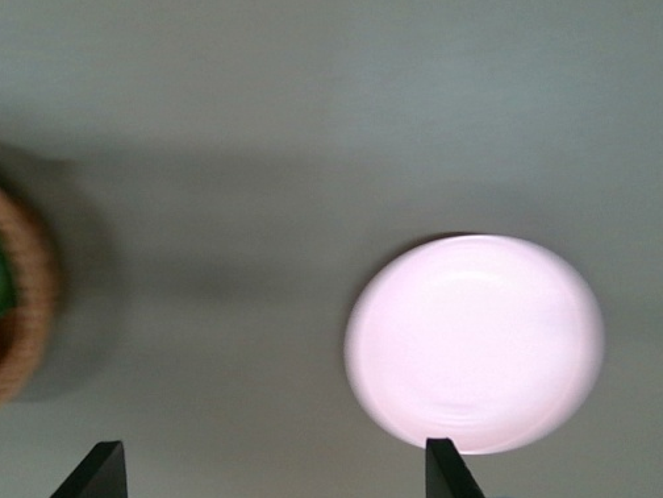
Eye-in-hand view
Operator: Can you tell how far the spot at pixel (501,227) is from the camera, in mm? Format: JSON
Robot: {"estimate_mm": 420}
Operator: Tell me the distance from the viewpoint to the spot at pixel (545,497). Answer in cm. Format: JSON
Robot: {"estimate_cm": 47.5}
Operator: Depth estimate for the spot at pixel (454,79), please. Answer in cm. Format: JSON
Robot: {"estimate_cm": 39.7}
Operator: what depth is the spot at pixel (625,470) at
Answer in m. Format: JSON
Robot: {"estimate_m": 0.466}
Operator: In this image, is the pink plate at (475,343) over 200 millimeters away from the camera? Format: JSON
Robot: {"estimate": true}
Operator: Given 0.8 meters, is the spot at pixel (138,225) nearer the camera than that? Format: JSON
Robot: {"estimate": true}
